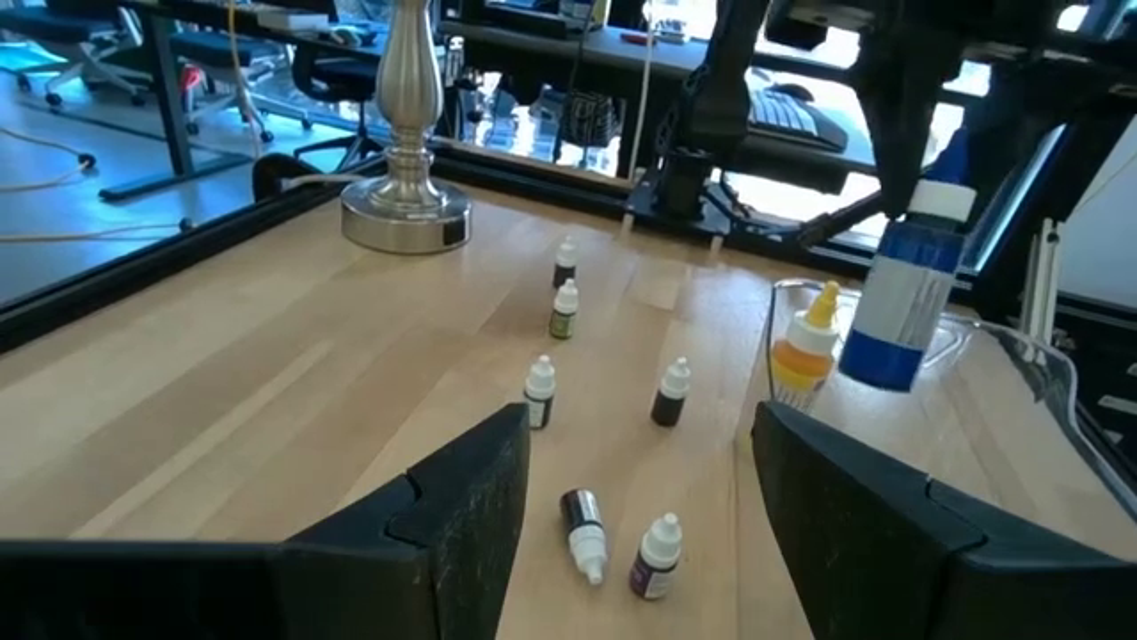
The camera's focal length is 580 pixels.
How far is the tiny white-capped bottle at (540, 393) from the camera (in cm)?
37.6
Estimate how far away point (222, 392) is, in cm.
34.6
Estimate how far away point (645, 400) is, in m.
0.406
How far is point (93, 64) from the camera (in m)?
3.584
